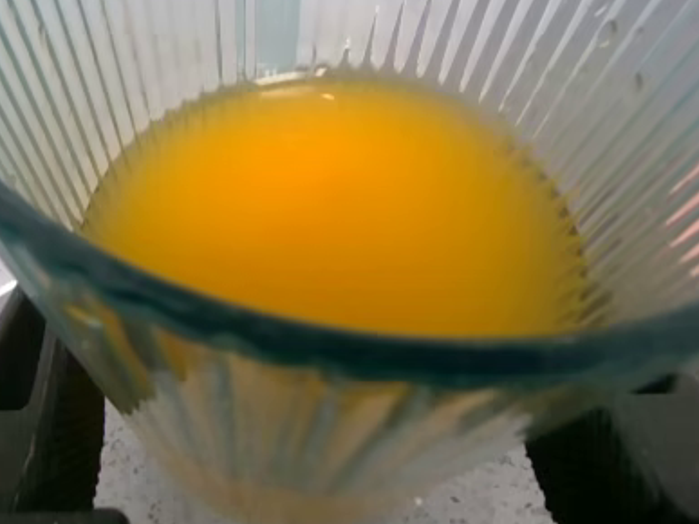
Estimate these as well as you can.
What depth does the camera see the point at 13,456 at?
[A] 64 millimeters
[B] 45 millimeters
[A]
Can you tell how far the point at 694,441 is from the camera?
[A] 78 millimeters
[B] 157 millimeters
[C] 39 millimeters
[A]
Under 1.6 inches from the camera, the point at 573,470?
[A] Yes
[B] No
[B]
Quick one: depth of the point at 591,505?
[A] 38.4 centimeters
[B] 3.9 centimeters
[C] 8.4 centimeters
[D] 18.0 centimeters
[C]
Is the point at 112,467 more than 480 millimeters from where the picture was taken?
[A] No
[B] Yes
[A]
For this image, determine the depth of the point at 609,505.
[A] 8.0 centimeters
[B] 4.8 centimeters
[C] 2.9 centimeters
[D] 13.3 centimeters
[A]
